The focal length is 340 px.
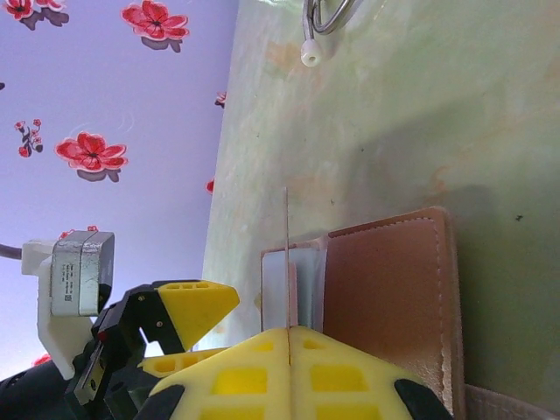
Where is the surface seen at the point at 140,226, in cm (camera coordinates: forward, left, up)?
(65.9, 27.5, -3.0)

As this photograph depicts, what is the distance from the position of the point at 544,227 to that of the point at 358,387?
0.163 feet

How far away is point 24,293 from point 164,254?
0.241m

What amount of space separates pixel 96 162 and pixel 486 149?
26.57 inches

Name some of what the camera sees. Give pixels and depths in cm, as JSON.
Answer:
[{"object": "card holder", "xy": [385, 297], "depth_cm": 9.5}]

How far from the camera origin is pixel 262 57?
1.149 ft

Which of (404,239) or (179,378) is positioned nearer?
(179,378)

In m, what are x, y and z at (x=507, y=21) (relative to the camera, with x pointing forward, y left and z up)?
(0.082, -0.055, 0.046)

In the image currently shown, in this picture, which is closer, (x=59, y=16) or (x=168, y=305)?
(x=168, y=305)

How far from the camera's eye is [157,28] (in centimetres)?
64.0

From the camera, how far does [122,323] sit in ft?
0.739

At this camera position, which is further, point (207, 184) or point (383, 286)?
point (207, 184)

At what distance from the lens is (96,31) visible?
2.004 ft

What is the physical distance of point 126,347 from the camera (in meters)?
0.217

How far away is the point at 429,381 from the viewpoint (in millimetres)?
78

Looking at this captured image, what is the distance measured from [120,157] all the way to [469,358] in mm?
672

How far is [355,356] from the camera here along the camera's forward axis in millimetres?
73

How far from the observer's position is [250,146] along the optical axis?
0.353 metres
